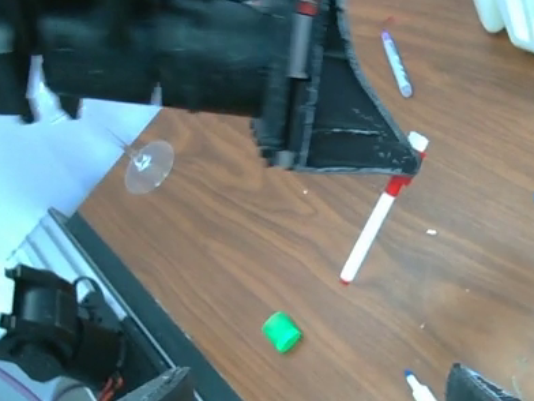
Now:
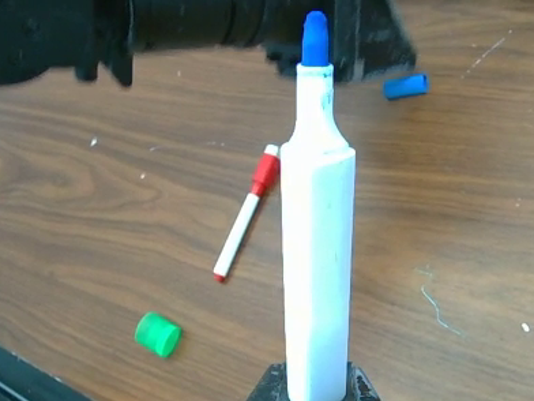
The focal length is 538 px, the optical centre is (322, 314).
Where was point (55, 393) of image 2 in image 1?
[181, 346]
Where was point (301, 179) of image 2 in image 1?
moved
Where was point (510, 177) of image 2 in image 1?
out of view
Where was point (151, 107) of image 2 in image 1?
hidden
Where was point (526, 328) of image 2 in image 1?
out of view
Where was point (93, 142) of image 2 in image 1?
hidden
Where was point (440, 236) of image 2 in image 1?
out of view
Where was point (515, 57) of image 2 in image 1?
out of view
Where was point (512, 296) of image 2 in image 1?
out of view
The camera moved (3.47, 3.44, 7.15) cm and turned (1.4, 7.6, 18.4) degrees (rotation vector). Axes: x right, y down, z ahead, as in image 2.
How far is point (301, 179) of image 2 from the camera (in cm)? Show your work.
Match in image 1: it moved, so can't triangulate
Estimated depth ≈ 9.0 cm
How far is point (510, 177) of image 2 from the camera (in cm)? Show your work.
Match in image 1: out of view, so can't triangulate
Estimated depth ≈ 33.7 cm
